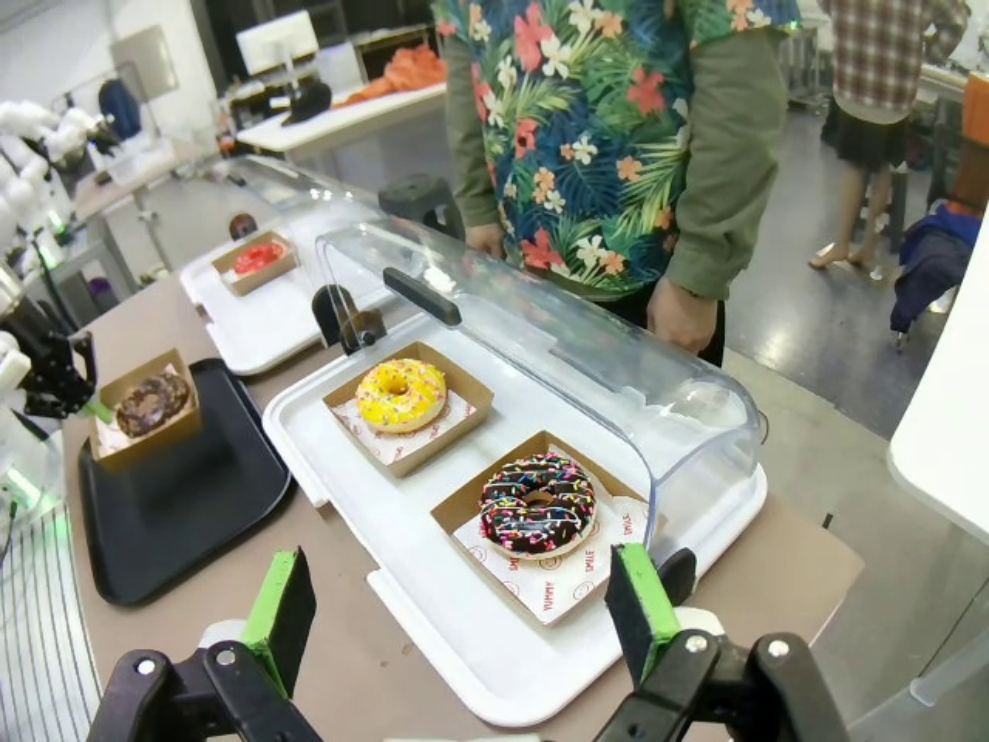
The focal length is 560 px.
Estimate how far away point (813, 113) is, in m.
3.780
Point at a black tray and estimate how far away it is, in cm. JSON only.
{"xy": [163, 517], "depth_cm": 52.7}
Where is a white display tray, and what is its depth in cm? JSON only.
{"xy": [513, 668], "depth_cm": 37.0}
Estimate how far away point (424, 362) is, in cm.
61.9
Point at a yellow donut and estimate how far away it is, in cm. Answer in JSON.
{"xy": [404, 393], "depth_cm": 58.1}
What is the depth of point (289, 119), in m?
1.901
